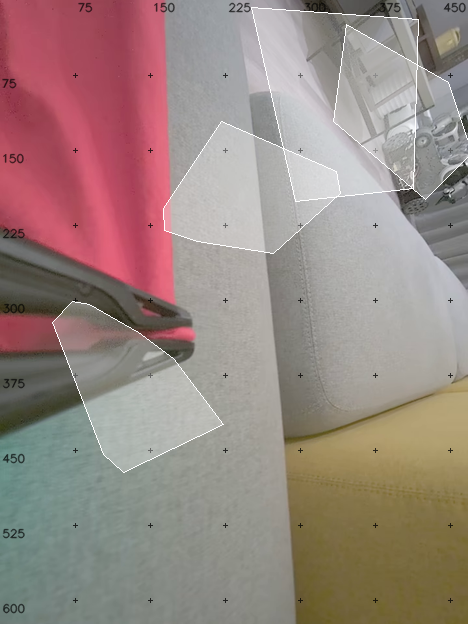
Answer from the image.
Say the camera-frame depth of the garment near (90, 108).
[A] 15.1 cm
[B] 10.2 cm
A
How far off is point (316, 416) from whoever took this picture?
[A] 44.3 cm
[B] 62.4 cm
A
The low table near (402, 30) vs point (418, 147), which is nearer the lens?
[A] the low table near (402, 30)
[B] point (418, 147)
A
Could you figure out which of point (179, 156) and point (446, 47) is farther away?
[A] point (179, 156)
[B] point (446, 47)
B
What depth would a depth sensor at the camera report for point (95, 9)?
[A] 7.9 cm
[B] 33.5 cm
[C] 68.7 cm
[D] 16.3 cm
D
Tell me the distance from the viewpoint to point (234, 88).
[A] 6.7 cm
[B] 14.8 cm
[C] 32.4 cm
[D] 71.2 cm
C
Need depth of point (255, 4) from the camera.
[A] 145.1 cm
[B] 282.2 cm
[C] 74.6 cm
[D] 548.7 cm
A
